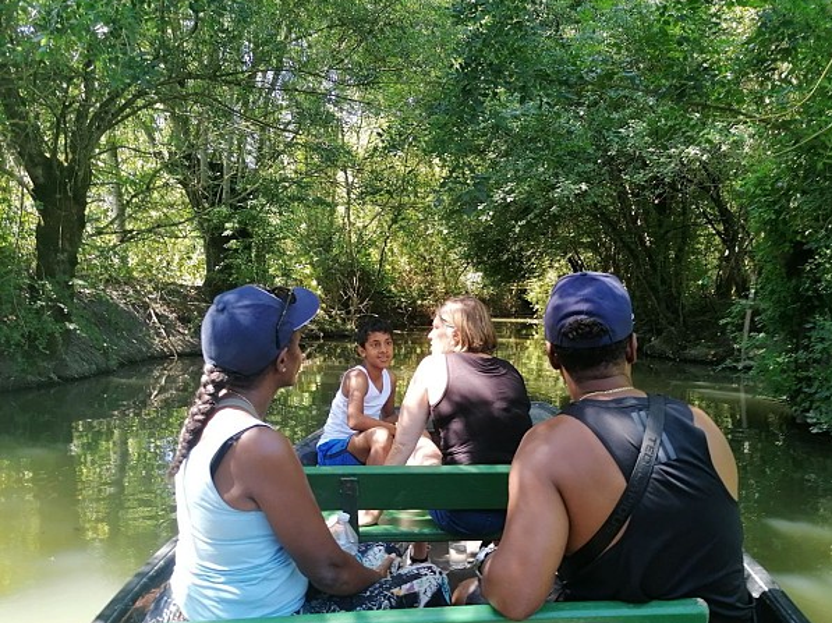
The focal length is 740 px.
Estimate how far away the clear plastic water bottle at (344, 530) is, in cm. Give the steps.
Opposite edges: (335, 512), (353, 555)
Actual span ~ 15.5 cm
Span in pixels = sqrt((353 - 335)**2 + (555 - 512)**2) = 47 px
Distance from the camera = focal length * actual span / span in pixels = 740 * 15.5 / 47 = 244.0 cm
